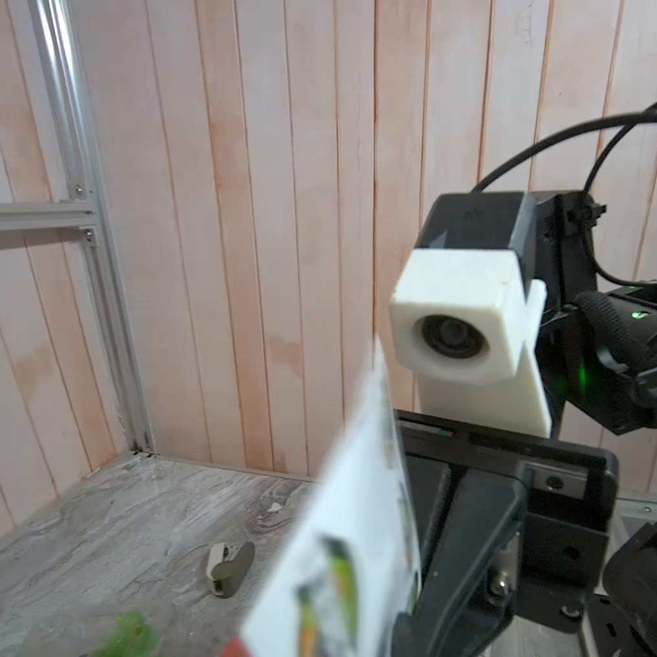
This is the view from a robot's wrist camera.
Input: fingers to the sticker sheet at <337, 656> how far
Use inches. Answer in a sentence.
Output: Distance from the claw tips to the sticker sheet at <337, 656> is estimated at 1 inch.
